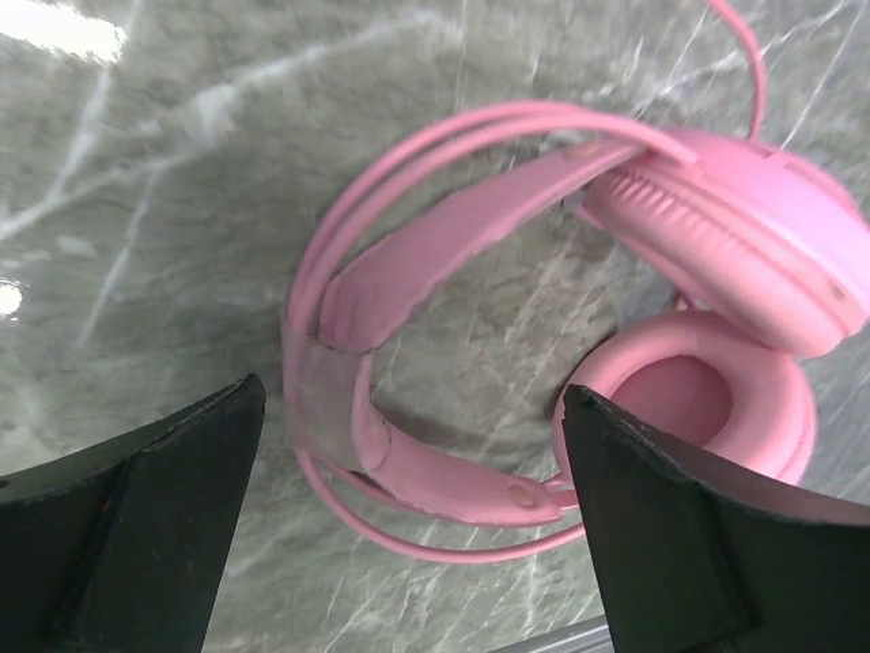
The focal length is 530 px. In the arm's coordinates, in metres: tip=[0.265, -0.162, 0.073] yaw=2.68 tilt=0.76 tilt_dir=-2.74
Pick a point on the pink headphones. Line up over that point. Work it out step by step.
Pink headphones: pixel (759, 238)
Spot straight below the gripper: (331, 329)
Offset right in the picture: about 0.100 m
Offset up in the picture: about 0.041 m
Picture right, in the arm's axes = (cos(yaw), sin(yaw)) = (cos(2.68), sin(2.68)) = (-0.895, 0.445)
Picture up, in the arm's axes = (-sin(yaw), cos(yaw)) = (-0.445, -0.895)
Move = offset right * picture right + offset up * picture up = 0.100 * (-0.895, 0.445) + 0.041 * (-0.445, -0.895) = (-0.108, 0.008) m
Goal = tip + move = (0.265, -0.162) + (-0.108, 0.008) = (0.157, -0.154) m
Length of the move = sqrt((-0.108)^2 + 0.008^2) = 0.108 m
Lined up already (within 0.02 m)? 0.108 >= 0.02, so no
